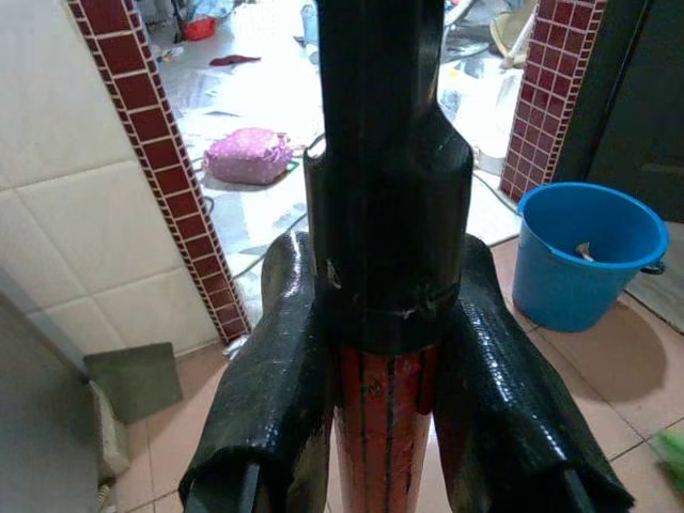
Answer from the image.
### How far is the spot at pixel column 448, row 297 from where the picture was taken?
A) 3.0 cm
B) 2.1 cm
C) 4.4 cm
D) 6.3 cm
D)

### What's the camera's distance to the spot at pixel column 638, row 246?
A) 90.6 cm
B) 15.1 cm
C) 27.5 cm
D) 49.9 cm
A)

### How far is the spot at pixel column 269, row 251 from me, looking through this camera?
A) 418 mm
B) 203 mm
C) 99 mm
C)

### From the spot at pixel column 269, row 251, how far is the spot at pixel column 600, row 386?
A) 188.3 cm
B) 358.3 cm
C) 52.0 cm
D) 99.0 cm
D)

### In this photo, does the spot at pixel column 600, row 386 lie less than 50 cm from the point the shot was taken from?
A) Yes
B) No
B)

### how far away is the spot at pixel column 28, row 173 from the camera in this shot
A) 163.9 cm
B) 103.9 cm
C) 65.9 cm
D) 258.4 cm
C)

